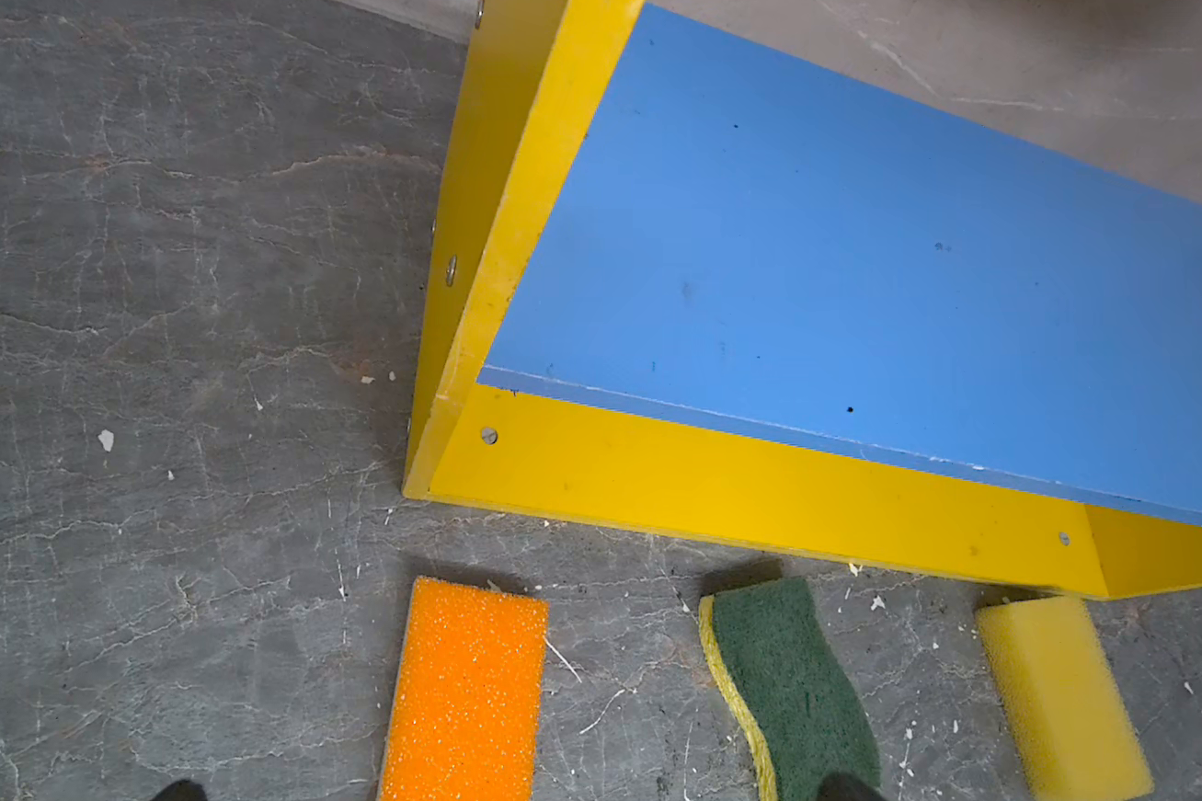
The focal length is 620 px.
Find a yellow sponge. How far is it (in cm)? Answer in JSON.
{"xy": [1070, 723], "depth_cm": 37.2}
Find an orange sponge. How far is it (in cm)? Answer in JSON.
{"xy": [456, 777], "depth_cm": 27.8}
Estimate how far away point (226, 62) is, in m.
0.394
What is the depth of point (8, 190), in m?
0.332
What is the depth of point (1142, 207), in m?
0.356
